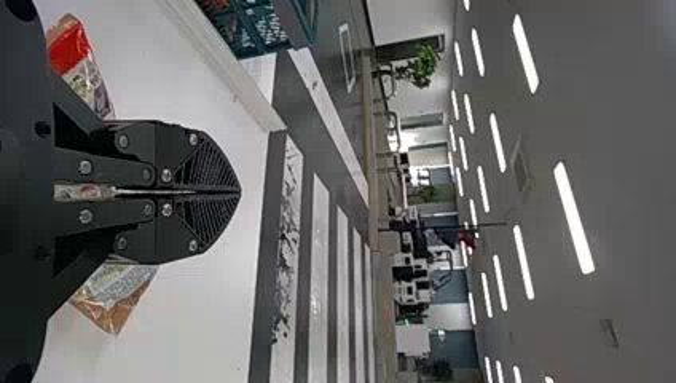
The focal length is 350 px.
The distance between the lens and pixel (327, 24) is 5.00 m.
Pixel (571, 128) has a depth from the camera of 3.73 m.
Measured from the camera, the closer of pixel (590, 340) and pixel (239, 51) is pixel (239, 51).
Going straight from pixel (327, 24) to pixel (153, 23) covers 5.05 m.
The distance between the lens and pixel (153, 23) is 0.44 m.
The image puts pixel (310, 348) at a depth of 2.94 m.
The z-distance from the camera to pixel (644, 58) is 2.49 m.
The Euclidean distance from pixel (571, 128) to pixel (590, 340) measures 2.31 m.
